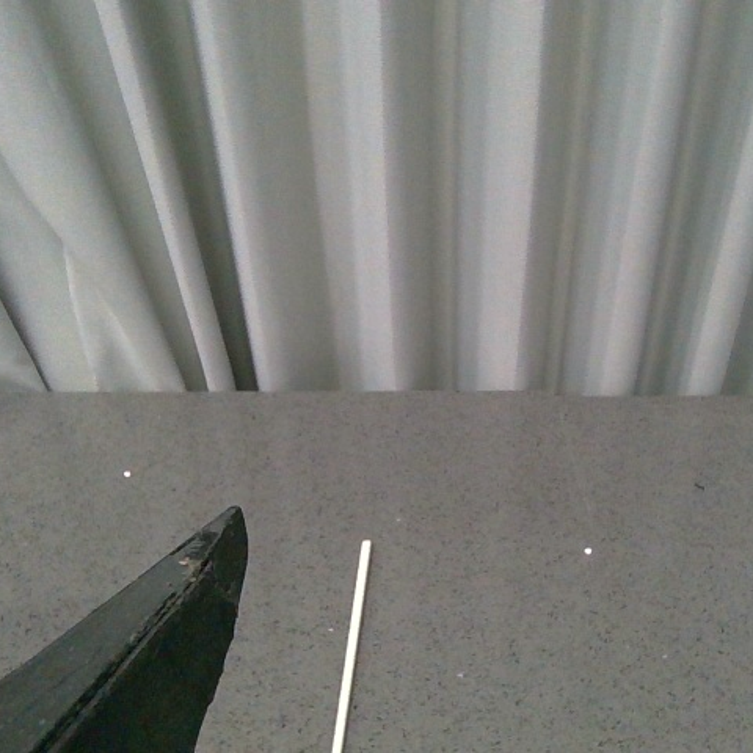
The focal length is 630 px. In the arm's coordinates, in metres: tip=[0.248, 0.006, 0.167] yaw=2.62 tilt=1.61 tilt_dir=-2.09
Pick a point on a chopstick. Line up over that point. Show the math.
Chopstick: at (352, 643)
Going straight down, the gripper lands: below the image
Gap right in the image: about -0.074 m
Gap up in the image: about 0.204 m
Image right, in the arm's axes = (cos(yaw), sin(yaw)) = (cos(2.62), sin(2.62)) = (-0.867, 0.498)
Image up, in the arm's axes = (-sin(yaw), cos(yaw)) = (-0.498, -0.867)
Move = gap right * image right + gap up * image up = -0.074 * (-0.867, 0.498) + 0.204 * (-0.498, -0.867) = (-0.037, -0.214) m
New position = tip + move = (0.248, 0.006) + (-0.037, -0.214) = (0.211, -0.208) m
Length of the move = sqrt((-0.037)^2 + (-0.214)^2) = 0.217 m
Lined up to begin with (within 0.02 m)? 0.217 >= 0.02, so no
